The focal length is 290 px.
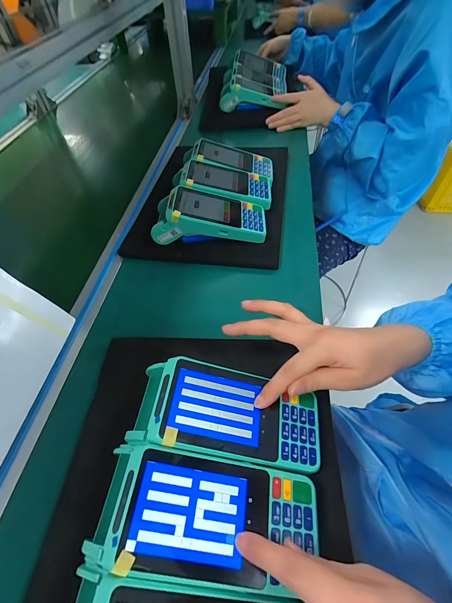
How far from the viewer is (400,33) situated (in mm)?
477

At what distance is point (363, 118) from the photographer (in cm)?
59.5

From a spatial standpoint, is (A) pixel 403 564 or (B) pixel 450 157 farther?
(B) pixel 450 157

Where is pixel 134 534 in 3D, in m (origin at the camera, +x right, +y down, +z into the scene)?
(-0.062, 0.156, 0.195)

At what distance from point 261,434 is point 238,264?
246mm

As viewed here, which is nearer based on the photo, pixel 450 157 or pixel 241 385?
pixel 241 385

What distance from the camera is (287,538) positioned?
8.32 inches

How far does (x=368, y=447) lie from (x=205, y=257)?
13.38 inches

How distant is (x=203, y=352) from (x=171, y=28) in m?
0.717

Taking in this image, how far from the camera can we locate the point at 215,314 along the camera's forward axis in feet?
1.316

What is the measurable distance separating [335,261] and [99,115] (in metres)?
1.282

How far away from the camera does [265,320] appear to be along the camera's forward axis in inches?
11.03

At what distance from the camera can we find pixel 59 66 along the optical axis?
0.686m

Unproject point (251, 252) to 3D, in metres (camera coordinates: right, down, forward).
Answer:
(0.038, -0.073, 0.428)

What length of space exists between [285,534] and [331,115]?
75.2 cm

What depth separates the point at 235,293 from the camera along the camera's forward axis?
416 millimetres

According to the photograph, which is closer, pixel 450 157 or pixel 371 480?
pixel 371 480

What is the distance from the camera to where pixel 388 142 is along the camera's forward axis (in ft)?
1.875

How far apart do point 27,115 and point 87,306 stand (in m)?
0.709

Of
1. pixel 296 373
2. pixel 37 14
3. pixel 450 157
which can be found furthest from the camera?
pixel 450 157

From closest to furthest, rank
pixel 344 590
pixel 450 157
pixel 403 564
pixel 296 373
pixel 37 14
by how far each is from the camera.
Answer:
pixel 344 590
pixel 296 373
pixel 403 564
pixel 37 14
pixel 450 157

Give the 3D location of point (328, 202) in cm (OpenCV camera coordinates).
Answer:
(28.2, -27.4, 79.4)

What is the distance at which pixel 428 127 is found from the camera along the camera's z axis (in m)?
0.514
